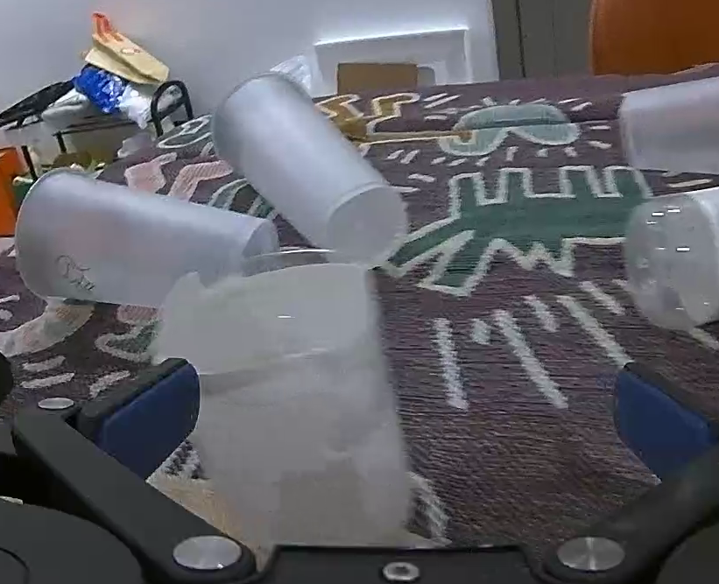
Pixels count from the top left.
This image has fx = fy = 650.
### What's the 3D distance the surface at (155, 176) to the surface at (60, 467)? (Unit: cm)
52.2 centimeters

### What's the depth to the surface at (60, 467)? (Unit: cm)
7.4 centimeters

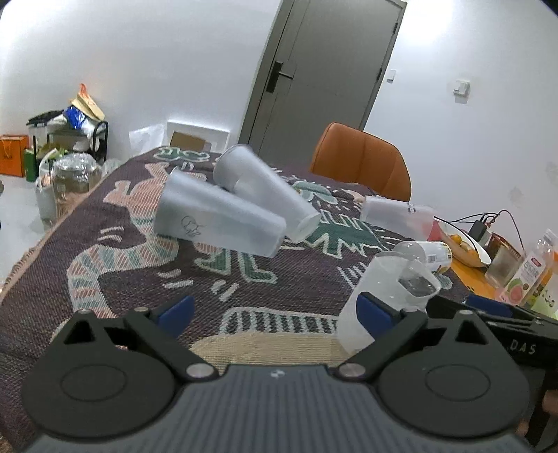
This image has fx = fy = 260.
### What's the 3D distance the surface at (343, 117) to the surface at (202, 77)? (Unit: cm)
102.9 centimeters

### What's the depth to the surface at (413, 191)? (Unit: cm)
125.7 centimeters

